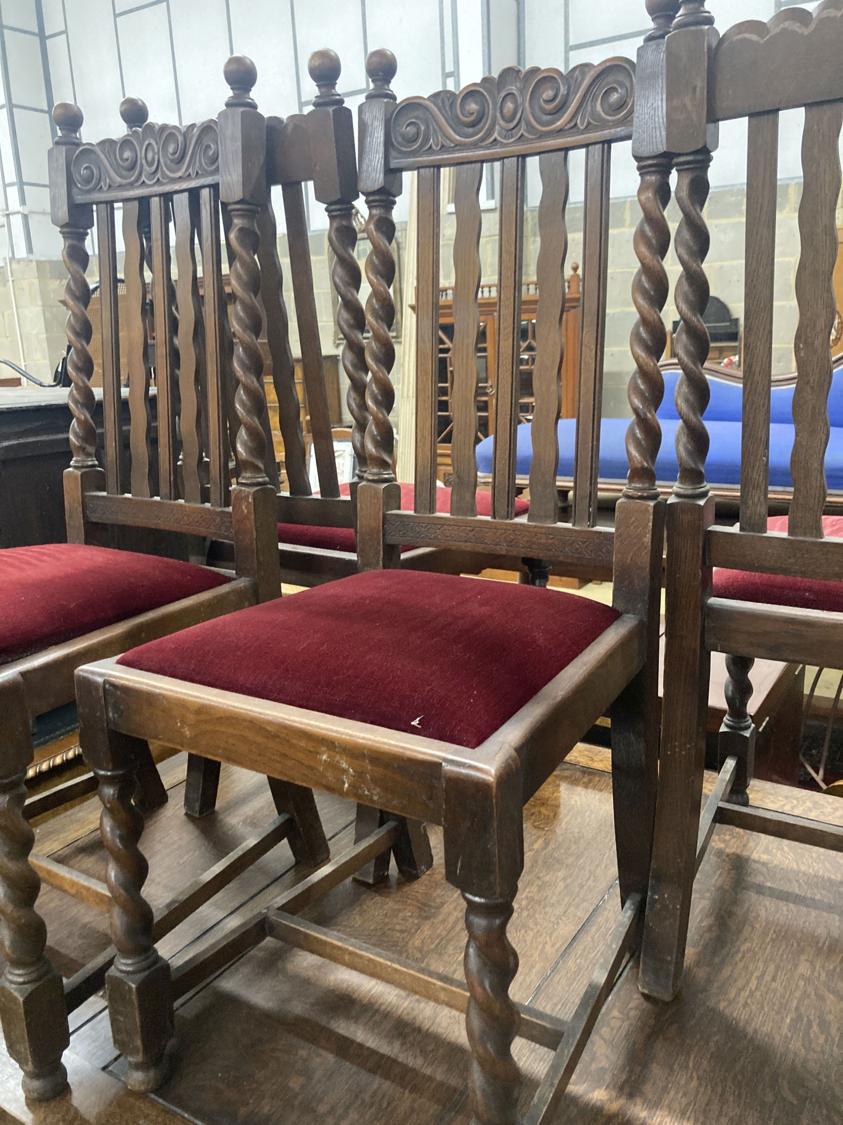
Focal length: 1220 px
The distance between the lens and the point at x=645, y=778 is 1.26 m.
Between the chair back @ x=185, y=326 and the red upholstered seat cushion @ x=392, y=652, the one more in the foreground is the red upholstered seat cushion.
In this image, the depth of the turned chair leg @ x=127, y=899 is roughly 1.17 m.
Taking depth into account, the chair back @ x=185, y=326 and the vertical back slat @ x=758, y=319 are 0.69 m apart.
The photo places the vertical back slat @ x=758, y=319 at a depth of 1.16 m.
